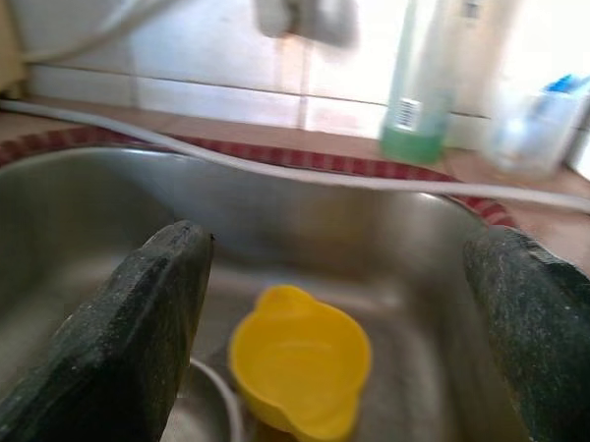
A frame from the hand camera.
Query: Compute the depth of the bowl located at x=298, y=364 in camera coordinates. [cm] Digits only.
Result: 32.7
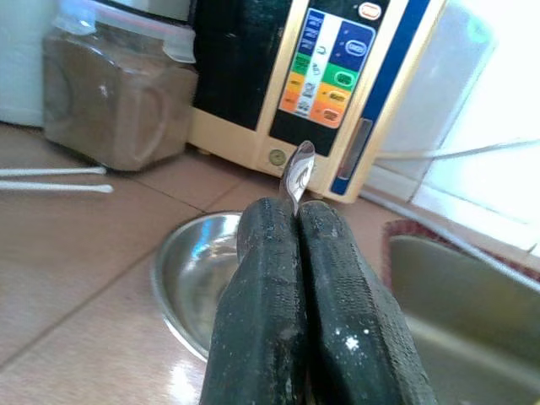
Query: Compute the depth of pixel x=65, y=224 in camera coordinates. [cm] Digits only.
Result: 25.5
